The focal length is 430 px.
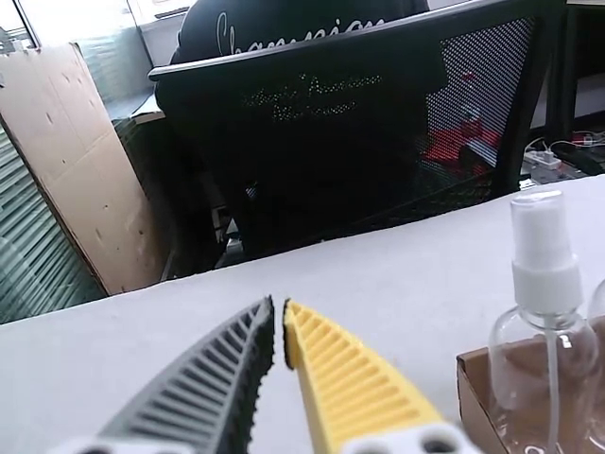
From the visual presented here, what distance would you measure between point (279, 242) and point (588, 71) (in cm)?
158.4

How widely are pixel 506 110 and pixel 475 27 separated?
0.438 feet

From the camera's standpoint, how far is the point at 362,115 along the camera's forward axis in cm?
52.9

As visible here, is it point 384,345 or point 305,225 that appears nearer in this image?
point 384,345

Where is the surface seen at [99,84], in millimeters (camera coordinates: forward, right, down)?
(1198, -567, -403)

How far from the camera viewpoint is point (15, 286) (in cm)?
79.9

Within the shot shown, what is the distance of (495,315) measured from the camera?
31.5cm

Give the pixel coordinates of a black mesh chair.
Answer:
(473, 105)

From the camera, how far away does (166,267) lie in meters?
1.22

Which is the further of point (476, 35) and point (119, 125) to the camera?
point (119, 125)

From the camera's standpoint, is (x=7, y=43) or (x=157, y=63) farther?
(x=157, y=63)

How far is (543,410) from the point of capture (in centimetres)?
17.6

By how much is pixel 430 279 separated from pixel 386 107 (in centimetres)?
25.2

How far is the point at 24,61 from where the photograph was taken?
32.34 inches

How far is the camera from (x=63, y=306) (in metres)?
0.86

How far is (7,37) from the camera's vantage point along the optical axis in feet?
2.74

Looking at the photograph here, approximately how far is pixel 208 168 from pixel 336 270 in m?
0.26

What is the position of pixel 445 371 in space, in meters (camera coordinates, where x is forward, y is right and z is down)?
(0.283, 0.095, 0.094)

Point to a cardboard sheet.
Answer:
(86, 170)
